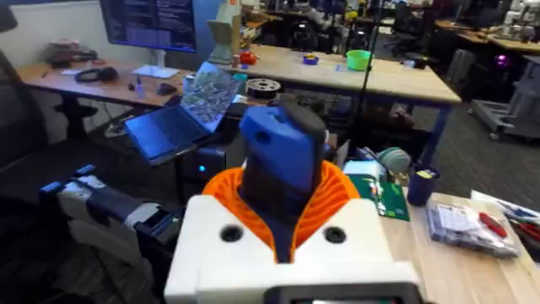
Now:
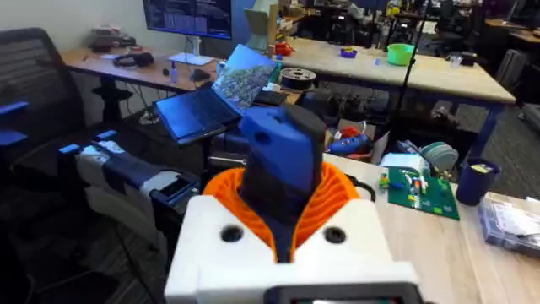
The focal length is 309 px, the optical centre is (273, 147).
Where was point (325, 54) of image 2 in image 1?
[288, 61]
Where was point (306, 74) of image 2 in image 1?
[271, 85]
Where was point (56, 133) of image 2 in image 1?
[17, 154]
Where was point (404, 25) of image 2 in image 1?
[361, 32]
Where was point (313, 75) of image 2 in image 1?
[277, 85]
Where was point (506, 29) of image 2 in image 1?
[454, 31]
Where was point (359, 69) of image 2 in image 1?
[320, 76]
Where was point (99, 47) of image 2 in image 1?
[58, 62]
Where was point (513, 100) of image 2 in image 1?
[458, 100]
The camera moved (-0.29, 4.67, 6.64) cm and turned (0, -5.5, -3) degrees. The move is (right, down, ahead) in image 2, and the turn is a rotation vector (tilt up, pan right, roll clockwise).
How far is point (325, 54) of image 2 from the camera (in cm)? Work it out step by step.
Same point in image 1: (288, 61)
Lens distortion: small
With the camera's turn undone = (288, 61) rotated by (0, 5.5, 3) degrees = (322, 62)
Parallax in y = 62 - 54 = 8 px, too small to triangulate
Depth ~ 247.7 cm
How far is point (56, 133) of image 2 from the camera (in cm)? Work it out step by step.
Same point in image 1: (17, 154)
Lens distortion: small
With the camera's turn undone = (17, 154) rotated by (0, 5.5, 3) degrees = (63, 142)
Parallax in y = 142 - 133 = 9 px, too small to triangulate
Depth ~ 168.0 cm
